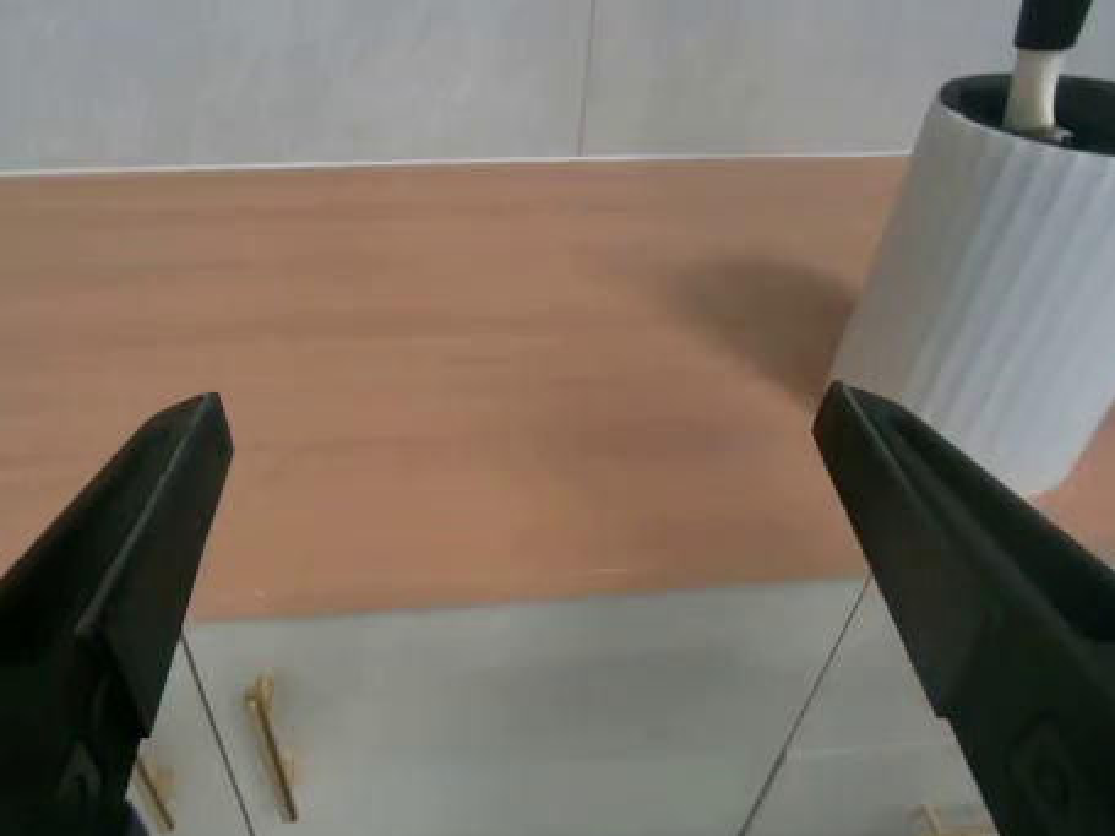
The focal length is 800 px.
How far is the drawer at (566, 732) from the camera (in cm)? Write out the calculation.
True size ≈ 39.3 cm
Edges: (229, 756), (794, 716)
Size in the image = √((794 - 229)² + (756 - 716)²) = 566 px
Depth = focal length × true size / size in the image = 800 × 39.3 / 566 = 55.5 cm
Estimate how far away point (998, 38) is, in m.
0.84
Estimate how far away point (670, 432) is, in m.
0.51
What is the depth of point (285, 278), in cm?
65.2
